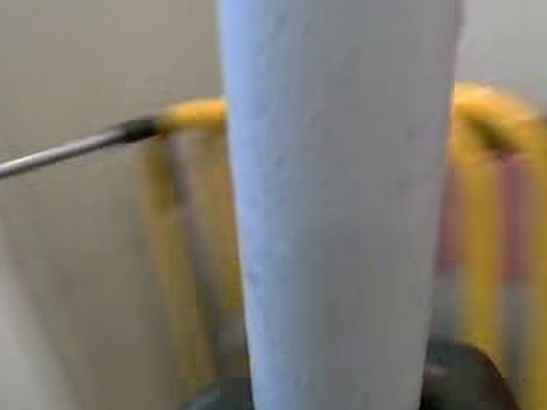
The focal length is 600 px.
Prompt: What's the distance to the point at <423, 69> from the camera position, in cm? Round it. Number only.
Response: 5

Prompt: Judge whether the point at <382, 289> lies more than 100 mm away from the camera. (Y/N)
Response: N.

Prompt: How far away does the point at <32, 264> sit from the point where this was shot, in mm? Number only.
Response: 835

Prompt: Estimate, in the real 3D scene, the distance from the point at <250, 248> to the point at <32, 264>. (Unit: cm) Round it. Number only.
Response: 85

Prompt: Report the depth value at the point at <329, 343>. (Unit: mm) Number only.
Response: 63

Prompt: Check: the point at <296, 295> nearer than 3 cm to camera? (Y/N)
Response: N.

